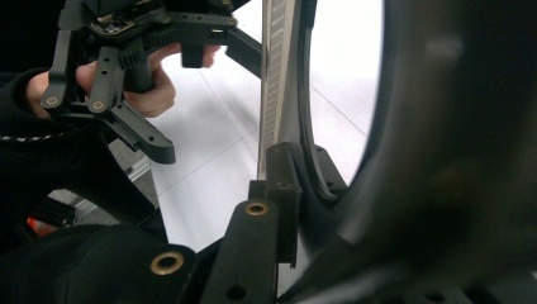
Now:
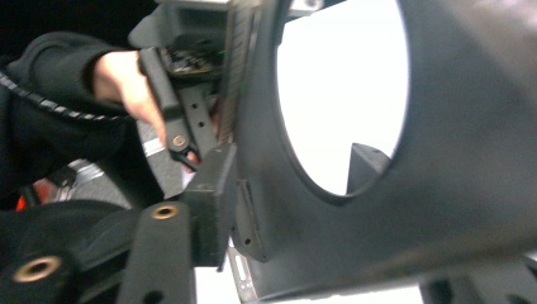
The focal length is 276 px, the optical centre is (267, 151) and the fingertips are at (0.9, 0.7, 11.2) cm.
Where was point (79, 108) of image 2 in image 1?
[24, 133]
